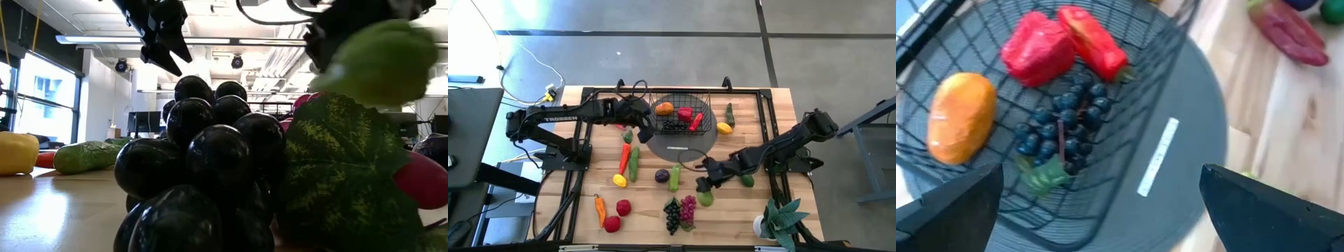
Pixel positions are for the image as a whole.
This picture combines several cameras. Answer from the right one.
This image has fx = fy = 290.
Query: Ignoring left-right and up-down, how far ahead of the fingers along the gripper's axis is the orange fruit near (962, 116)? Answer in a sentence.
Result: Ignoring sideways offset, the orange fruit near (962, 116) is ahead of the fingertips along the gripper's pointing direction by 15.2 centimeters.
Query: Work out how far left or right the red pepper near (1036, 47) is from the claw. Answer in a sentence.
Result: I need to move sideways to line up with the red pepper near (1036, 47), and the move is 5.8 centimeters left.
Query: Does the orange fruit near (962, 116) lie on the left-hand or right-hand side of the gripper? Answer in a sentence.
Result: From the hand's current position, the orange fruit near (962, 116) is to the left.
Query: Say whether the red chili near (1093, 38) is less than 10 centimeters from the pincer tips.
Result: No.
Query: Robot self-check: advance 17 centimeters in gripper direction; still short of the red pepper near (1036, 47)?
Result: Yes.
